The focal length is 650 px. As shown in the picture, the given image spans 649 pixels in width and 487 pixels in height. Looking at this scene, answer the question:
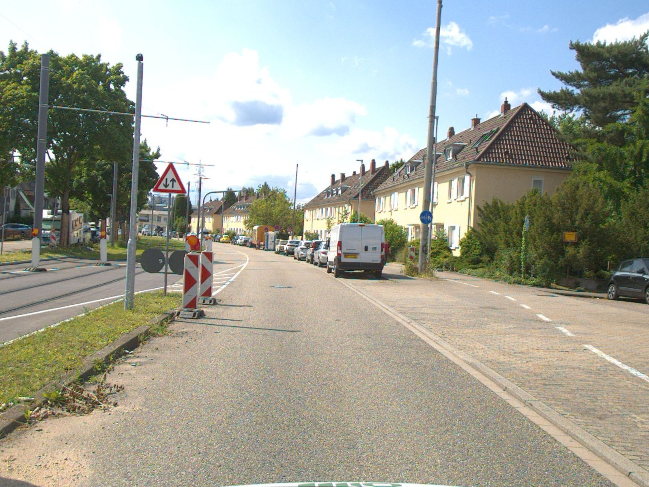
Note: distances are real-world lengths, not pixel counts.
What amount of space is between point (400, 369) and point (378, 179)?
71.5 meters

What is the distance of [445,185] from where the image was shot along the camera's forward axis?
44.3 m

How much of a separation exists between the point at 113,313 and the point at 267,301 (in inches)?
193

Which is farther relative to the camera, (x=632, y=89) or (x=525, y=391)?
(x=632, y=89)

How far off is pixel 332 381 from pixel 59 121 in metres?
37.2

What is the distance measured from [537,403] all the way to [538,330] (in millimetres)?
6018

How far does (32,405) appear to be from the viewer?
5.54 meters

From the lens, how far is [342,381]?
721 centimetres

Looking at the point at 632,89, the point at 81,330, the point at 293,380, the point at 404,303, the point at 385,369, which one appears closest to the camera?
the point at 293,380

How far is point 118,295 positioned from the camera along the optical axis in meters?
17.1

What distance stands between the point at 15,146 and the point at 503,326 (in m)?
35.6

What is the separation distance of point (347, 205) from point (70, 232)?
39380 mm

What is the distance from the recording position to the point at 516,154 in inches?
1550

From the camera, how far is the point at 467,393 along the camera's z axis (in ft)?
22.4

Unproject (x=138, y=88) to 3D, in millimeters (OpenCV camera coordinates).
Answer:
(-3530, -2797, 12350)

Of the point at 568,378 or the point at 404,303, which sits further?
the point at 404,303

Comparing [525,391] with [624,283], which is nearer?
[525,391]

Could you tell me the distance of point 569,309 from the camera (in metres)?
16.6

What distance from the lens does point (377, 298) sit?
17.9 metres

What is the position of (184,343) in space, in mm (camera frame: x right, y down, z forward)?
(-2066, 1403, 9656)

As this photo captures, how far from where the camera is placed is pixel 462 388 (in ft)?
22.9

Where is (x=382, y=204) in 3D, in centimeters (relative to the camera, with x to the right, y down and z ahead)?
(554, -356, 6277)

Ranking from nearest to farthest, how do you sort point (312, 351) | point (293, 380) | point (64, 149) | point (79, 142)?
point (293, 380) → point (312, 351) → point (64, 149) → point (79, 142)
